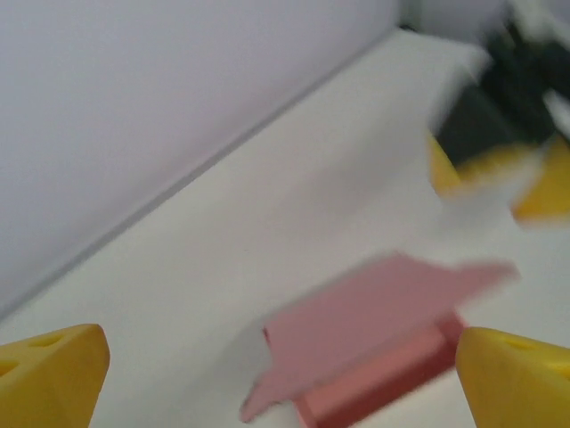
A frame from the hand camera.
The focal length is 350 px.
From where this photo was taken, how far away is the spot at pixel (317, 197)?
About 17.9 inches from the camera.

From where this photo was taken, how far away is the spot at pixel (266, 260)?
About 16.4 inches from the camera.

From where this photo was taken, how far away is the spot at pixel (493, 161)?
About 7.4 inches from the camera.

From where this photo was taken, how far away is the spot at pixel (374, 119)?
About 20.5 inches from the camera.

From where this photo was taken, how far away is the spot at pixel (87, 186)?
About 19.5 inches from the camera.

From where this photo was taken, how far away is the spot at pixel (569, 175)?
About 9.7 inches from the camera.

